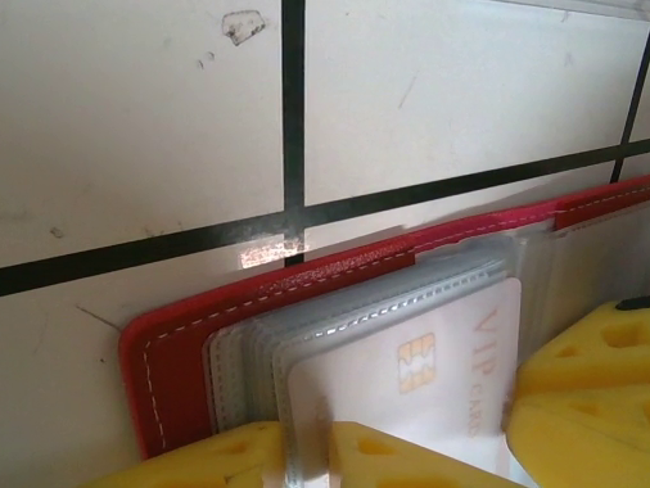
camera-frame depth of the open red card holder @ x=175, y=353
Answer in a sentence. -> That's 3.1 in.
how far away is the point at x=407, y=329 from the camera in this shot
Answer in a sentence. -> That's 3.7 in.
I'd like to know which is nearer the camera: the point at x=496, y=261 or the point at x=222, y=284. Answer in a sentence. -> That would be the point at x=222, y=284.
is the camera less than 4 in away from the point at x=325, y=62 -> Yes
